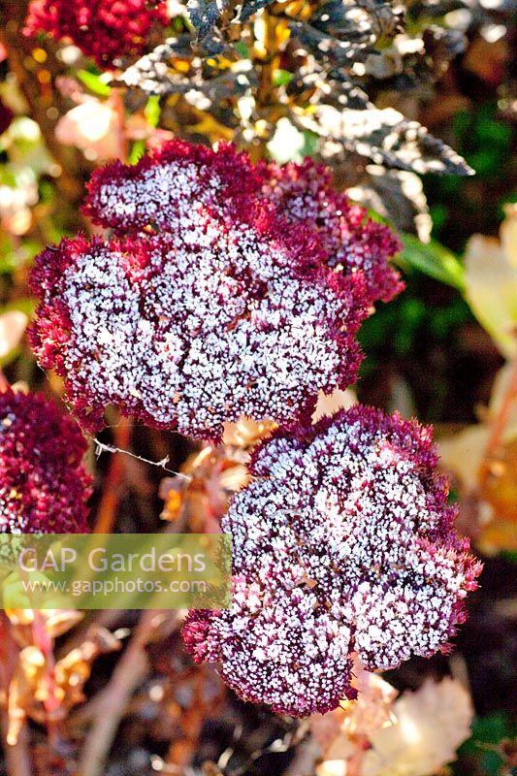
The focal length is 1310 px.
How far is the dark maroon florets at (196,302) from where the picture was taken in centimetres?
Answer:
approximately 38.4 centimeters
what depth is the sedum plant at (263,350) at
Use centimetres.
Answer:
approximately 38.5 centimeters
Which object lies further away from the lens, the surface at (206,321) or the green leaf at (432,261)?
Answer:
the green leaf at (432,261)
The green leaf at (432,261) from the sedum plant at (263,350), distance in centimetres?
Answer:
approximately 18.4 centimeters
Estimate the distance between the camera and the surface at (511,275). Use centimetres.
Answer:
approximately 57.9 centimeters
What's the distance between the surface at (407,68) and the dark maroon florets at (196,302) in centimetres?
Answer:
approximately 16.9 centimeters
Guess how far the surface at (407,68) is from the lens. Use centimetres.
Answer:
approximately 50.0 centimeters
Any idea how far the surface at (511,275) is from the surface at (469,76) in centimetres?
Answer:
approximately 16.0 centimeters
